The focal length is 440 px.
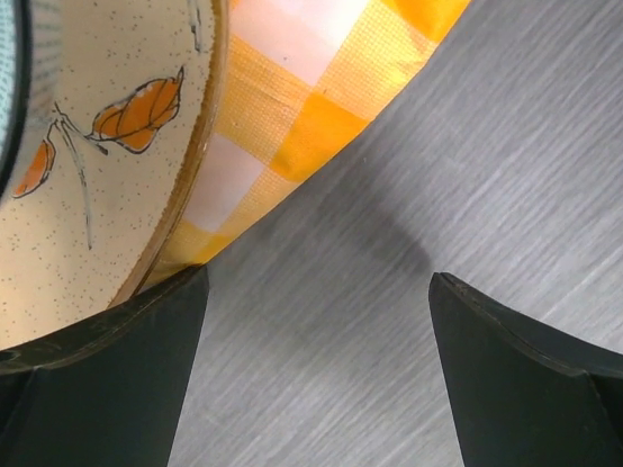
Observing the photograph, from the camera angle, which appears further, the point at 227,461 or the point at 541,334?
the point at 227,461

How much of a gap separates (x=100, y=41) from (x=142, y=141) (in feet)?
0.09

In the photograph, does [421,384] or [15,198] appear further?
[421,384]

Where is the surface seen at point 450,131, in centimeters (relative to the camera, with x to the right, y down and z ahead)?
(4.4, -3.2, 13.8)

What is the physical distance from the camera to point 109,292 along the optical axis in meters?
0.14

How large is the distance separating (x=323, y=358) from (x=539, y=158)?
0.343 feet

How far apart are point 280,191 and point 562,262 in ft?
0.35

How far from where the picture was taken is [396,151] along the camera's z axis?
139mm

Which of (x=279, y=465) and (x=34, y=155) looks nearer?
(x=34, y=155)

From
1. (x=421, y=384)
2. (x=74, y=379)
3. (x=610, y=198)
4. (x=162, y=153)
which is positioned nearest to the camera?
(x=74, y=379)

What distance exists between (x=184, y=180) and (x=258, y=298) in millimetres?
52

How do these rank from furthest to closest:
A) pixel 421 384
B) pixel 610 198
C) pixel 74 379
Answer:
pixel 421 384
pixel 610 198
pixel 74 379

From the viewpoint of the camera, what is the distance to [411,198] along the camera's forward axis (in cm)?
14.5

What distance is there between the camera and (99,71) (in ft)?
0.39

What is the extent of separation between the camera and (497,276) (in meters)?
0.16

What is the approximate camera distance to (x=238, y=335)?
16.3 cm

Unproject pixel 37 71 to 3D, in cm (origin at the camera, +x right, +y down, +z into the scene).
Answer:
(-7.4, -4.4, 12.0)

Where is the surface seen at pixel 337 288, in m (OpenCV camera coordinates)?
(0.009, 0.020, 0.157)

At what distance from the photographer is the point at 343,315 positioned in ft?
0.53

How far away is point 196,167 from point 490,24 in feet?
0.31

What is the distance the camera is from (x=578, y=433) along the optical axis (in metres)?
0.06

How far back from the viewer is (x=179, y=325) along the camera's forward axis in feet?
0.41

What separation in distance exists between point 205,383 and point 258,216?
76 mm
